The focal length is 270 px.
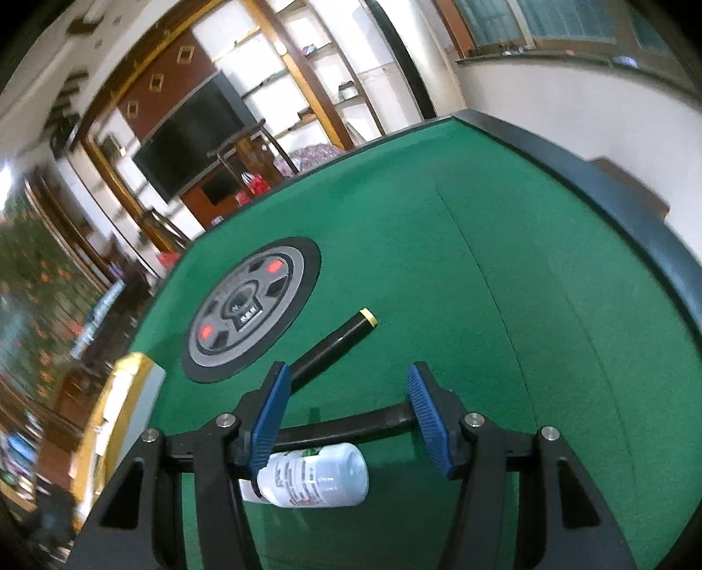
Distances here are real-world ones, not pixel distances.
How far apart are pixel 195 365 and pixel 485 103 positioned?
1922 mm

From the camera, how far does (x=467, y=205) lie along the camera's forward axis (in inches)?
9.55

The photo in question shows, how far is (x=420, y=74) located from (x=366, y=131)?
70.8cm

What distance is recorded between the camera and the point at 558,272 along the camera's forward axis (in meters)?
0.146

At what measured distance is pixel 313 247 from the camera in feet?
1.048

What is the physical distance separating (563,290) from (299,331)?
20.8 centimetres

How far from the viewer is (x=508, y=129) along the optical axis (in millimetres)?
318

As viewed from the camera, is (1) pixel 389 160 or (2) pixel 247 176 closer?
(1) pixel 389 160

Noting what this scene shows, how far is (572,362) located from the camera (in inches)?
4.24

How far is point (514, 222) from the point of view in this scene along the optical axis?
197 mm

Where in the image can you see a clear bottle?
(316, 475)

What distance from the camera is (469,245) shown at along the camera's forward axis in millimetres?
205

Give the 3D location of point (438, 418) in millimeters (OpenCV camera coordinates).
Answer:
(28, 39, 77)

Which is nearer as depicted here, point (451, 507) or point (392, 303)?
point (451, 507)

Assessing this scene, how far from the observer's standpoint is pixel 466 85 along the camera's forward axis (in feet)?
4.280

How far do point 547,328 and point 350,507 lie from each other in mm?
151

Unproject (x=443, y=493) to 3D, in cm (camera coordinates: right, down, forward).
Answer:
(4.5, 9.6, 9.9)

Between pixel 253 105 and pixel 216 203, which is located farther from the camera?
pixel 216 203
